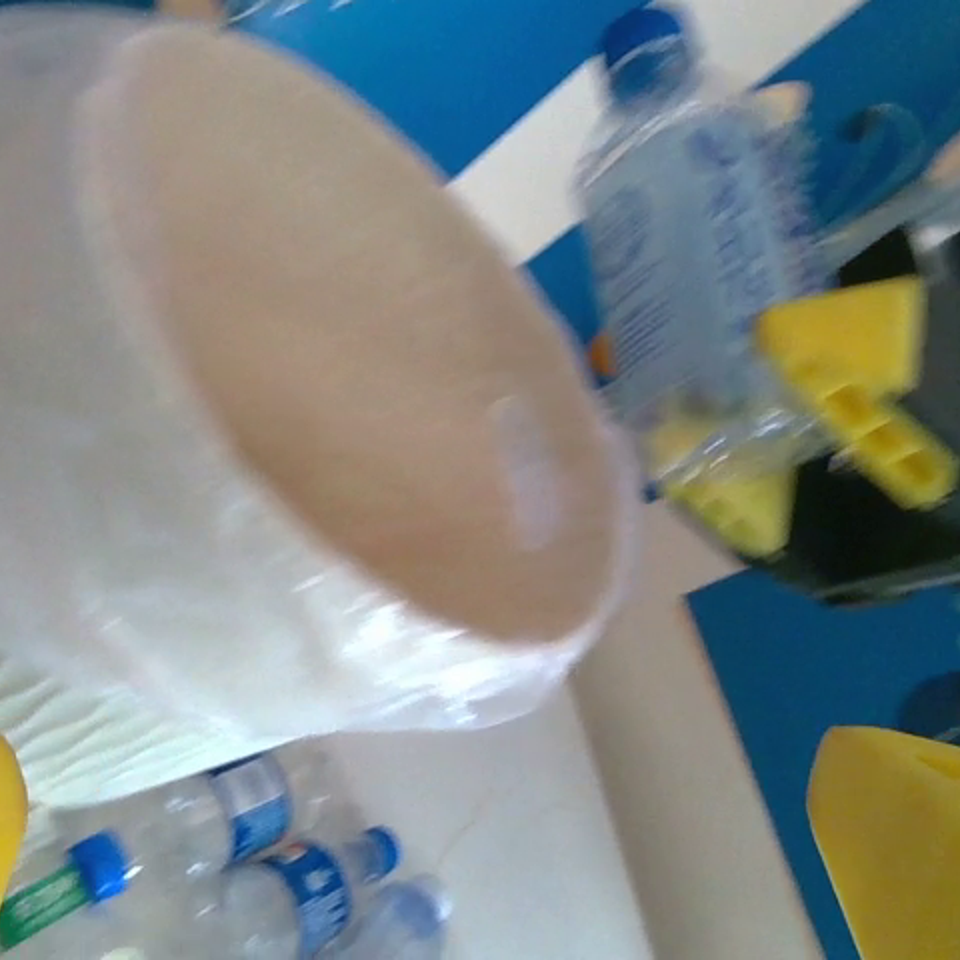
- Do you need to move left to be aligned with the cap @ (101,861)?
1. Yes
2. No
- 1
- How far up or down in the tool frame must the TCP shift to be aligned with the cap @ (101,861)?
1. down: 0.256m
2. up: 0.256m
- 1
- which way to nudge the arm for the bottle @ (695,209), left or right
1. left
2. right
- 2
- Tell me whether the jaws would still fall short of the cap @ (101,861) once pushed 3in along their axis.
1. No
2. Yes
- 2
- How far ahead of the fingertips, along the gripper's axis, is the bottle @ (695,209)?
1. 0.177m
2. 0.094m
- 1
